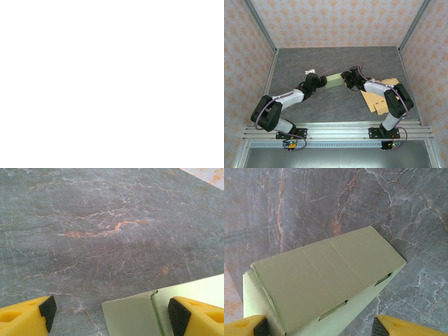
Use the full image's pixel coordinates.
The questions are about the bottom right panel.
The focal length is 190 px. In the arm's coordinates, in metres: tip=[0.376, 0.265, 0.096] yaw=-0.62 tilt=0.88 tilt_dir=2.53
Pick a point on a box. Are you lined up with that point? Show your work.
Box: at (323, 278)
Going straight down, the gripper lands at: (320, 323)
Offset right in the image: about -0.013 m
Offset up in the image: about 0.014 m
Image right, in the arm's axes = (cos(yaw), sin(yaw)) = (cos(-0.62), sin(-0.62)) = (0.814, -0.581)
Image up, in the arm's axes = (-sin(yaw), cos(yaw)) = (0.581, 0.814)
Move = offset right * image right + offset up * image up = -0.013 * (0.814, -0.581) + 0.014 * (0.581, 0.814) = (-0.002, 0.019) m
New position = tip + move = (0.376, 0.265) + (-0.002, 0.019) = (0.374, 0.284) m
Distance to move = sqrt((-0.002)^2 + 0.019^2) = 0.019 m
Lined up (within 0.02 m)? 0.019 < 0.02, so yes
